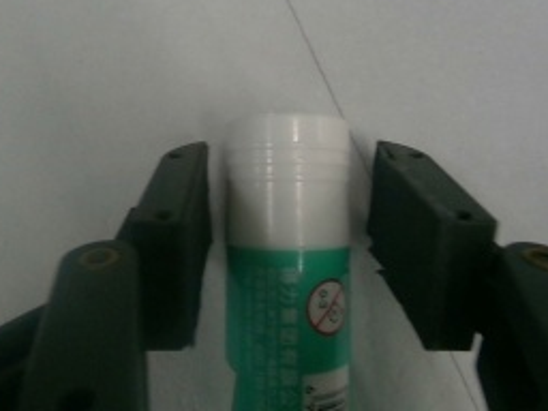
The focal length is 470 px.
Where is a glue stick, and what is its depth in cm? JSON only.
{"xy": [285, 148], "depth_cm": 8.6}
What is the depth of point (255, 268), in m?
0.084
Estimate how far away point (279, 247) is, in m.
0.083
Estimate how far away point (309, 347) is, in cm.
8.1
